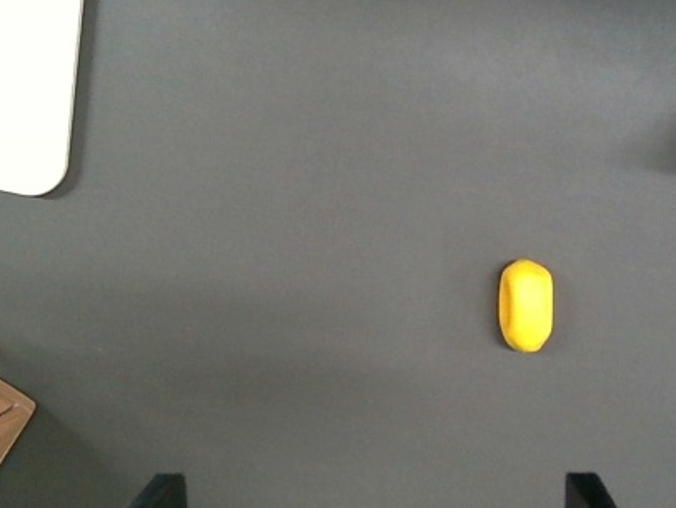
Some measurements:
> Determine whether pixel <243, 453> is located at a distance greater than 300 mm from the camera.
Yes.
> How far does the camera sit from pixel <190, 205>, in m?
It's about 0.595 m away.
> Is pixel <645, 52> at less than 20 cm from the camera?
No.
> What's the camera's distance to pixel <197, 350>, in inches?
I'd say 24.3 in.
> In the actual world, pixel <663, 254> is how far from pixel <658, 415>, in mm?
About 156 mm, straight-line.
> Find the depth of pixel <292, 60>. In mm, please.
About 564 mm.
